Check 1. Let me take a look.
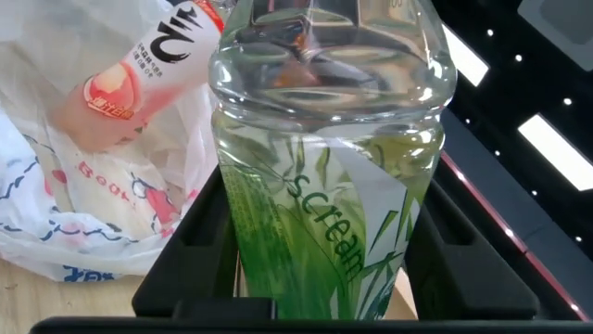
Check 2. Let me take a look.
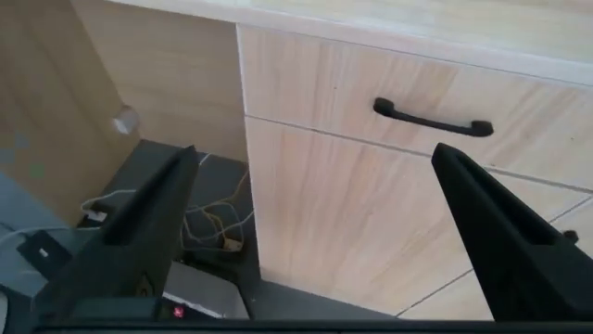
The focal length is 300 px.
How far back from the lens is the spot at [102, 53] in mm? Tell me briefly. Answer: Around 1084mm.
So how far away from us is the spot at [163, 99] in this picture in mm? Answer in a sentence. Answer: That's 1225mm.
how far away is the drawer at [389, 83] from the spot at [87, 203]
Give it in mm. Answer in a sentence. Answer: I'd say 1319mm.
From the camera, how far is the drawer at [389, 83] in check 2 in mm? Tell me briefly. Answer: Approximately 331mm.
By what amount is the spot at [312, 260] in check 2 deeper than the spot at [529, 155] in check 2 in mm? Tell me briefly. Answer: By about 535mm.
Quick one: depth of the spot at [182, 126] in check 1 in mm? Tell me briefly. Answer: Estimated at 381mm.
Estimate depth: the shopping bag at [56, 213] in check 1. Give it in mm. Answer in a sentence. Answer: It's roughly 180mm from the lens.
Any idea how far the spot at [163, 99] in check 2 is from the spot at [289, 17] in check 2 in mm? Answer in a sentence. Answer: I'd say 1076mm.
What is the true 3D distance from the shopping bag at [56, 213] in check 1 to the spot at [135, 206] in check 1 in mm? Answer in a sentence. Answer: My estimate is 127mm.
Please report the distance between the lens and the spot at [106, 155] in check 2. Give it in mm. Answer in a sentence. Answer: It's 1267mm away.
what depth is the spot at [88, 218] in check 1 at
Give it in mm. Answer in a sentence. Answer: The depth is 186mm.
